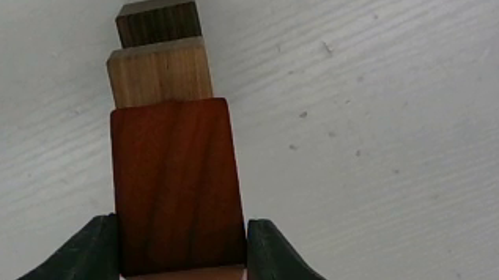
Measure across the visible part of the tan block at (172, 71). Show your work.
Real size ~ 3.0 cm
Edges: (110, 81), (208, 66)
Size in the image = sqrt((208 - 110)**2 + (81 - 66)**2) = 99 px
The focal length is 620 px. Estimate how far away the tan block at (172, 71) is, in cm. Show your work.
Distance = focal length * real size / size in the image = 620 * 3.0 / 99 = 18.8 cm
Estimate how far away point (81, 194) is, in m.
0.28
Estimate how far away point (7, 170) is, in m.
0.27
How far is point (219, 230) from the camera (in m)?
0.15
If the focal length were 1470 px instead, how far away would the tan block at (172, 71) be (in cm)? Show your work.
Distance = focal length * real size / size in the image = 1470 * 3.0 / 99 = 44.5 cm
